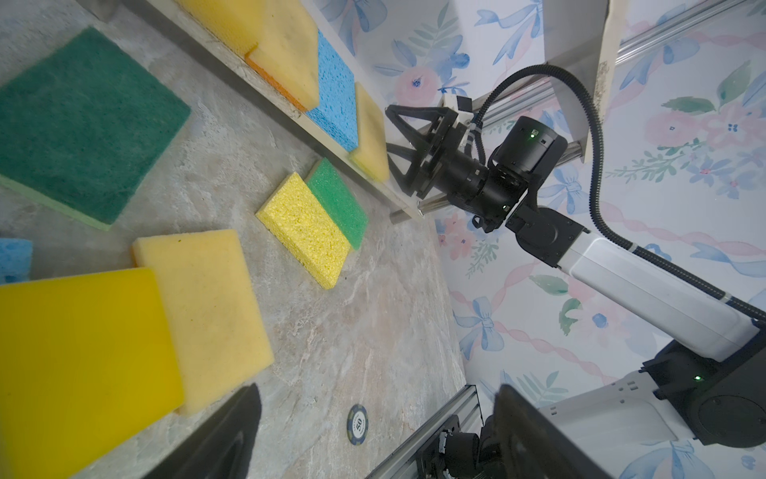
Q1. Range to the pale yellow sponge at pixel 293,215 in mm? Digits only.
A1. 308

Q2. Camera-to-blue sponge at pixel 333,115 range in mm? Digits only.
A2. 311

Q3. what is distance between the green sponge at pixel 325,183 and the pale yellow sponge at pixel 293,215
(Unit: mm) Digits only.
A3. 80

